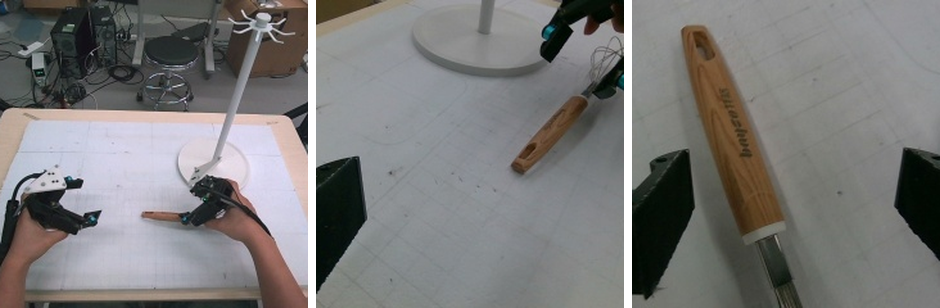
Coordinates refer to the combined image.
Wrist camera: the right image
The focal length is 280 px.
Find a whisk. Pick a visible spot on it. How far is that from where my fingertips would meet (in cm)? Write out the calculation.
Where the fingertips would meet: at (787, 169), depth ≈ 11.2 cm
Whisk: at (733, 138), depth ≈ 12.7 cm
Forward = object depth - fingertip depth = 12.7 - 11.2 = 1.5 cm
Right of the fingertips ≈ -2.3 cm
Down from the fingertips ≈ -1.4 cm
Total distance = √(forward² + right² + down²) = √(1.5² + (-2.3)² + (-1.4)²) = 3.1 cm
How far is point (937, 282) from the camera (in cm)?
12.9
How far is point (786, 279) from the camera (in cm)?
11.7
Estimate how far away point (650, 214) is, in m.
0.07
